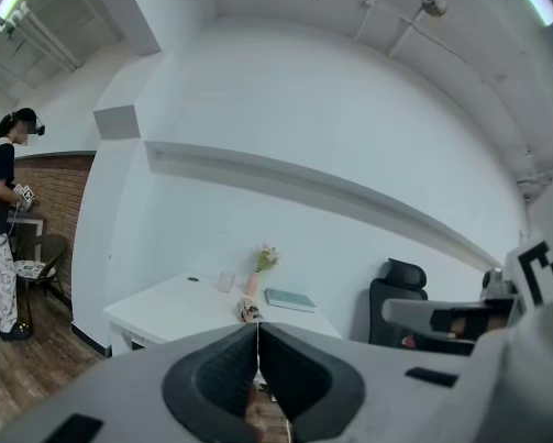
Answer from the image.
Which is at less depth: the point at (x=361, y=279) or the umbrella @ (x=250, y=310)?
the umbrella @ (x=250, y=310)
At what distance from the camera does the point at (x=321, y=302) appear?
approx. 943 mm
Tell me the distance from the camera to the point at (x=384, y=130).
approx. 964 mm
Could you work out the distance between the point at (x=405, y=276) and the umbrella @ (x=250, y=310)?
approx. 989 mm
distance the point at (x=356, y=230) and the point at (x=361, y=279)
approx. 317 mm
